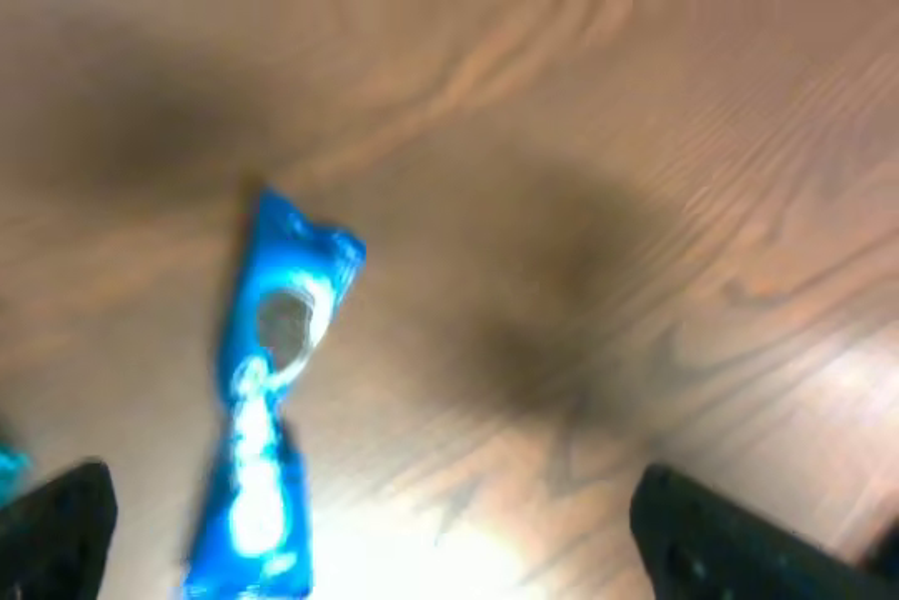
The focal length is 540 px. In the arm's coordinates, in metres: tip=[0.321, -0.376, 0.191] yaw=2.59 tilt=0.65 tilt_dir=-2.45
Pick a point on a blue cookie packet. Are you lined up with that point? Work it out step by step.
Blue cookie packet: pixel (270, 417)
Where the gripper would land if lowered vertically: (280, 423)
Offset right in the picture ≈ -0.008 m
Offset up in the picture ≈ 0.005 m
Picture right, in the arm's axes = (cos(yaw), sin(yaw)) = (cos(2.59), sin(2.59)) = (-0.852, 0.524)
Picture up, in the arm's axes = (-sin(yaw), cos(yaw)) = (-0.524, -0.852)
Move = offset right · picture right + offset up · picture up = -0.008 · (-0.852, 0.524) + 0.005 · (-0.524, -0.852) = (0.004, -0.008) m
New position = tip + move = (0.321, -0.376) + (0.004, -0.008) = (0.325, -0.384) m
Length of the move = √(0.004² + (-0.008)²) = 0.009 m
Lined up (within 0.02 m)? 0.009 < 0.02, so yes
